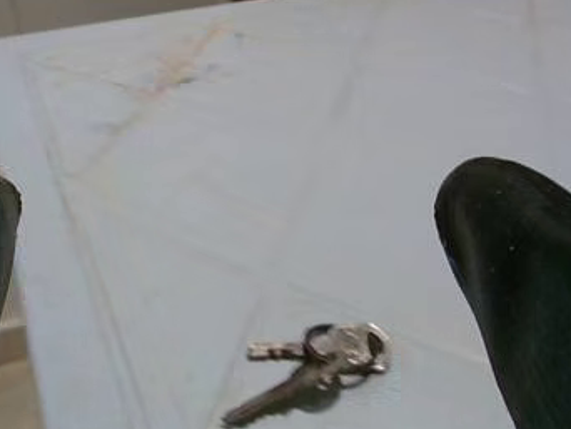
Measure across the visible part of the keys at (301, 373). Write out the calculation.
Physical span ≈ 2.4 cm
Edges: (292, 342), (311, 405)
Span in pixels = √((311 − 292)² + (405 − 342)²) = 66 px
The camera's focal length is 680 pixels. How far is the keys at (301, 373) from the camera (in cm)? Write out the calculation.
Distance = focal length × physical span / span in pixels = 680 × 2.4 / 66 = 24.7 cm
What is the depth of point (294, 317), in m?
0.265
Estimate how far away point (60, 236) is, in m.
0.312
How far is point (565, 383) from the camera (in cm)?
7.4
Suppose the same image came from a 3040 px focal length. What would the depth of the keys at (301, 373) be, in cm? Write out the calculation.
Distance = focal length × physical span / span in pixels = 3040 × 2.4 / 66 = 110.5 cm
